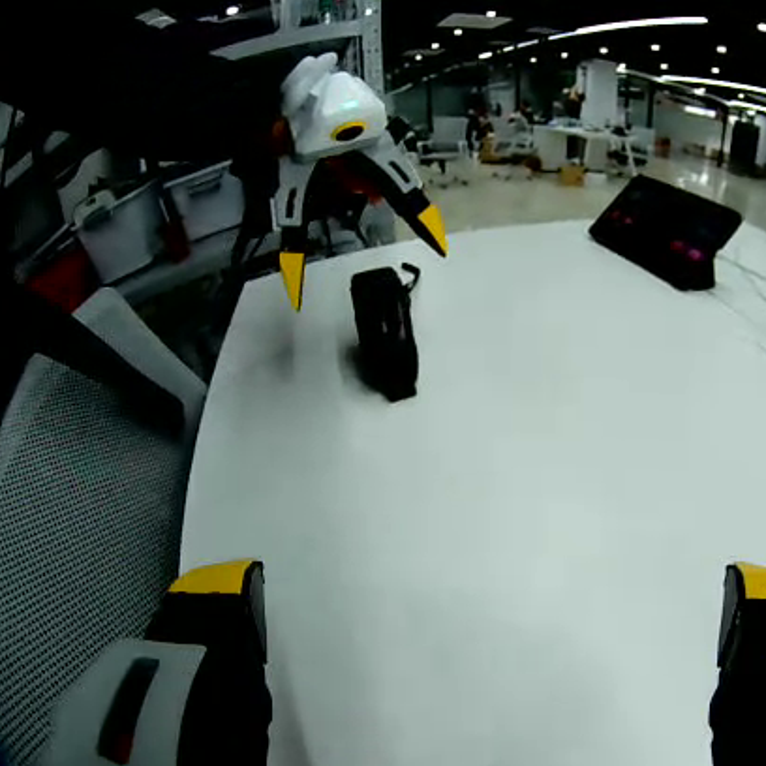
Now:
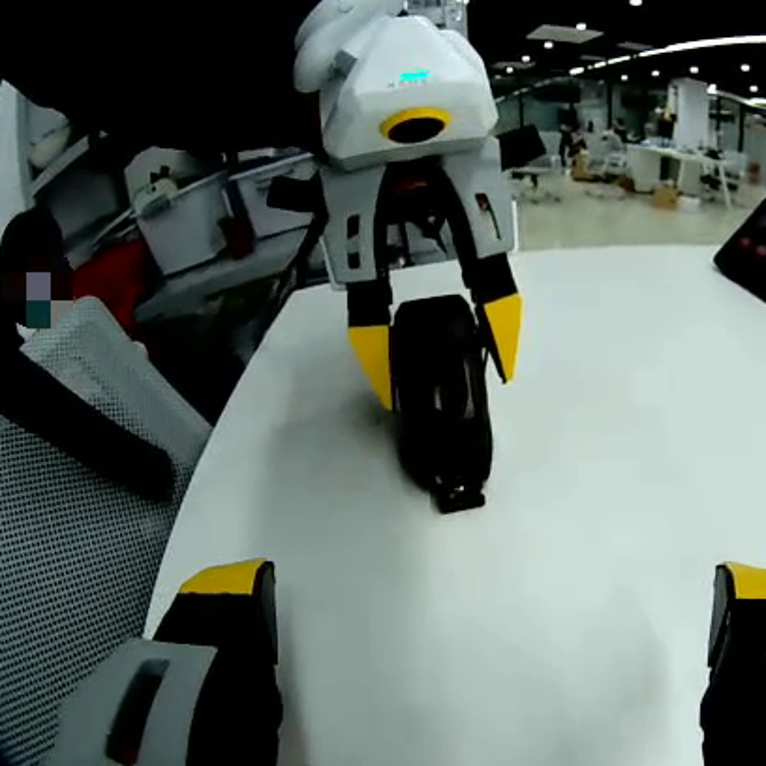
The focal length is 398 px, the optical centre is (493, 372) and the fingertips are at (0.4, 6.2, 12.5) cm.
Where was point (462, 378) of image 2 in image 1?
[397, 314]
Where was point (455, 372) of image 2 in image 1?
[393, 309]
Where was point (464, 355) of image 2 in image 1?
[397, 298]
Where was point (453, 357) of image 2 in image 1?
[391, 300]
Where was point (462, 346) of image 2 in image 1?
[395, 290]
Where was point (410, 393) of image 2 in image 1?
[364, 321]
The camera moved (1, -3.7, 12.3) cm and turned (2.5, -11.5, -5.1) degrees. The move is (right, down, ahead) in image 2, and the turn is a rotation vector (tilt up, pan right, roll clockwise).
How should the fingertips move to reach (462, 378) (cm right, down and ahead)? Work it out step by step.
Match in image 1: (397, 314)
Lens distortion: small
Corrected for the turn = (397, 314) rotated by (-2.5, 11.5, 5.1) degrees = (483, 328)
Parallax in y = 328 - 378 = -50 px
Pixels from centre = 328 - 372 = -44 px
Depth = (focal length · move down - pixels from centre · move ahead) / parallax = (398 · (-3.7) - (-44) · 12.3) / (-50) = (-1472.6 - (-541.2)) / (-50) = -931.4 / (-50) = 18.6 cm
Right of the camera = (x - centre x) · depth / focal length = (462 - 493) · 18.6 / 398 = -1.4 cm
Down from the camera = (y - centre y) · depth / focal length = (378 - 372) · 18.6 / 398 = 0.3 cm
Offset = (right, down, depth) - fingertips = (-1.4, 0.3, 18.6) - (0.4, 6.2, 12.5) = (-1.8, -5.9, 6.1) cm
Would closing now pinch that exact spot? no
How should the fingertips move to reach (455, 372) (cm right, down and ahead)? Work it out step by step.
Match in image 1: (393, 309)
Lens distortion: small
Corrected for the turn = (393, 309) rotated by (-2.5, 11.5, 5.1) degrees = (480, 323)
Parallax in y = 323 - 372 = -49 px
Pixels from centre = 323 - 372 = -49 px
Depth = (focal length · move down - pixels from centre · move ahead) / parallax = (398 · (-3.7) - (-49) · 12.3) / (-49) = (-1472.6 - (-602.7)) / (-49) = -869.9 / (-49) = 17.8 cm
Right of the camera = (x - centre x) · depth / focal length = (455 - 493) · 17.8 / 398 = -1.7 cm
Down from the camera = (y - centre y) · depth / focal length = (372 - 372) · 17.8 / 398 = 0.0 cm
Offset = (right, down, depth) - fingertips = (-1.7, 0.0, 17.8) - (0.4, 6.2, 12.5) = (-2.1, -6.2, 5.3) cm
Would closing now pinch that exact spot? no
